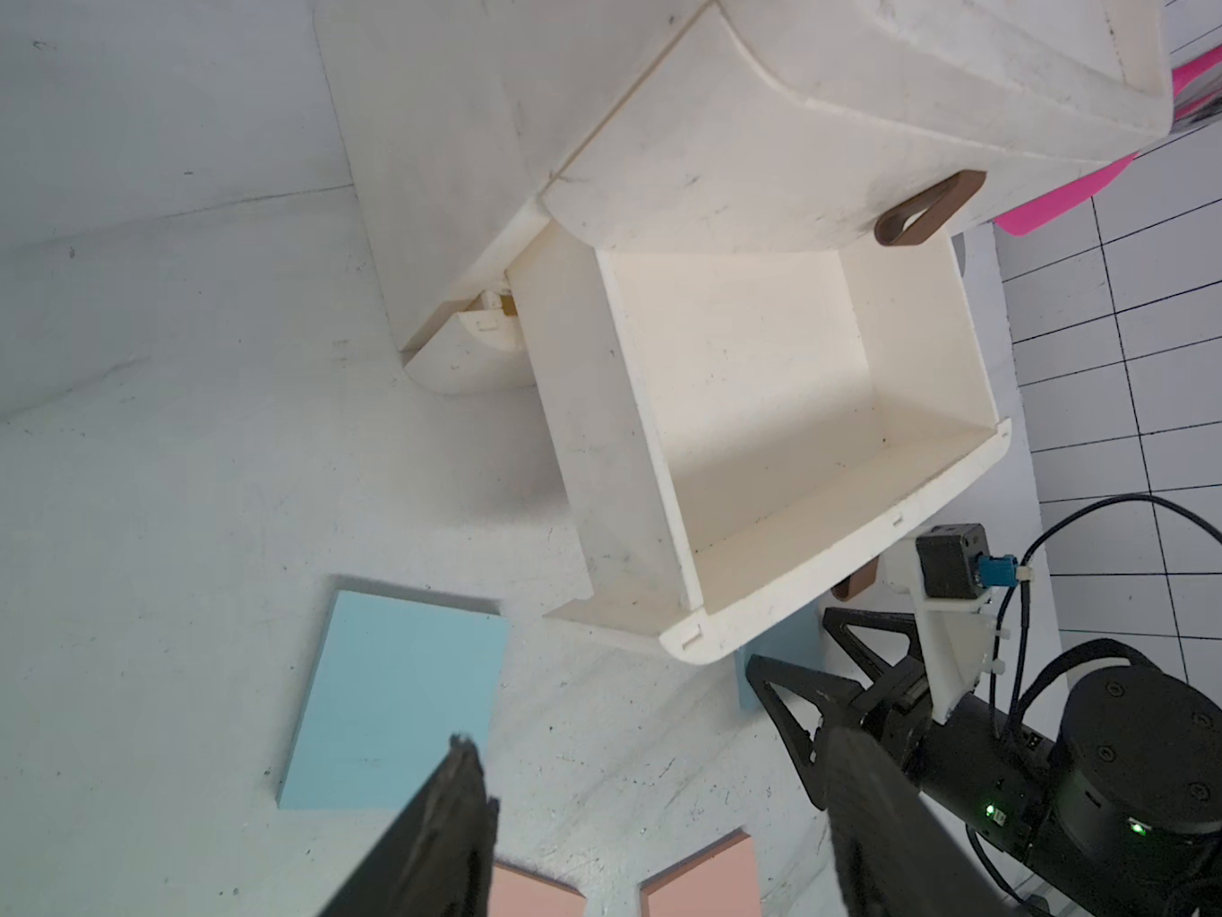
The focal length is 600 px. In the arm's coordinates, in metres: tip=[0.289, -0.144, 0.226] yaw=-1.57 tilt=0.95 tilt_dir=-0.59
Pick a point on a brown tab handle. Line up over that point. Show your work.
Brown tab handle: at (942, 199)
Spot straight below the gripper: (341, 660)
Gap right in the image: about 0.133 m
Gap up in the image: about 0.151 m
Image right, in the arm's axes = (cos(yaw), sin(yaw)) = (cos(-1.57), sin(-1.57)) = (0.001, -1.000)
Image up, in the arm's axes = (-sin(yaw), cos(yaw)) = (1.000, 0.001)
Move = gap right * image right + gap up * image up = 0.133 * (0.001, -1.000) + 0.151 * (1.000, 0.001) = (0.151, -0.133) m
New position = tip + move = (0.289, -0.144) + (0.151, -0.133) = (0.440, -0.277) m
Length of the move = sqrt(0.151^2 + (-0.133)^2) = 0.201 m
Lined up to begin with (within 0.02 m)? 0.201 >= 0.02, so no
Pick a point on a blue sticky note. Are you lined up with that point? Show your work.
Blue sticky note: at (405, 677)
Spot straight below the gripper: (341, 660)
Gap right in the image: about 0.026 m
Gap up in the image: about -0.007 m
Image right, in the arm's axes = (cos(yaw), sin(yaw)) = (cos(-1.57), sin(-1.57)) = (0.001, -1.000)
Image up, in the arm's axes = (-sin(yaw), cos(yaw)) = (1.000, 0.001)
Move = gap right * image right + gap up * image up = 0.026 * (0.001, -1.000) + (-0.007) * (1.000, 0.001) = (-0.007, -0.026) m
New position = tip + move = (0.289, -0.144) + (-0.007, -0.026) = (0.282, -0.170) m
Length of the move = sqrt((-0.007)^2 + (-0.026)^2) = 0.027 m
Lined up (within 0.02 m)? 0.027 >= 0.02, so no
